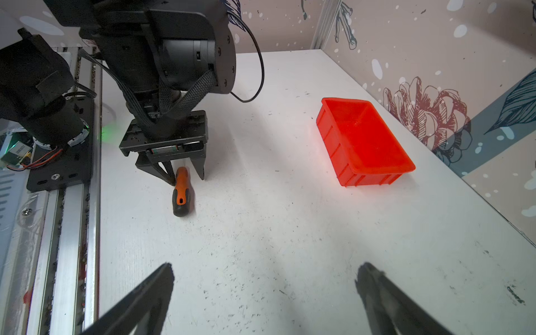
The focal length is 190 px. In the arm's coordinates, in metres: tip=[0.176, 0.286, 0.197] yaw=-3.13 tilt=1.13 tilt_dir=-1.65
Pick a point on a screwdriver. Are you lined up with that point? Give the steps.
Screwdriver: pixel (181, 192)
Spot straight below the gripper: (238, 300)
Gap right in the picture: about -0.098 m
Gap up in the picture: about 0.127 m
Picture right, in the arm's axes = (cos(yaw), sin(yaw)) = (cos(-3.13), sin(-3.13)) = (-1.000, -0.012)
Picture up, in the arm's axes = (-sin(yaw), cos(yaw)) = (0.012, -1.000)
Move = gap right * picture right + gap up * picture up = -0.098 * (-1.000, -0.012) + 0.127 * (0.012, -1.000) = (0.100, -0.126) m
Goal = tip + move = (0.176, 0.286) + (0.100, -0.126) = (0.276, 0.160) m
Length of the move = sqrt(0.100^2 + (-0.126)^2) = 0.161 m
Lined up (within 0.02 m)? 0.161 >= 0.02, so no
